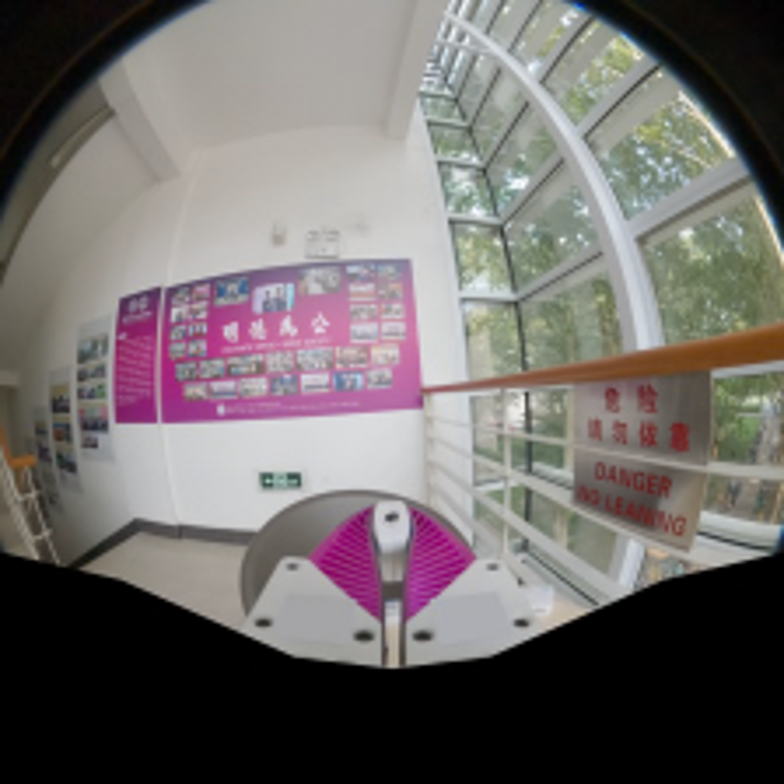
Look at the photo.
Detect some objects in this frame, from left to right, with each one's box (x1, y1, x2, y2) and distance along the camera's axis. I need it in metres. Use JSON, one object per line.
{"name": "purple photo display board", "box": [161, 259, 424, 424], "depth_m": 2.234}
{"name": "green exit sign", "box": [259, 472, 301, 490], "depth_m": 2.169}

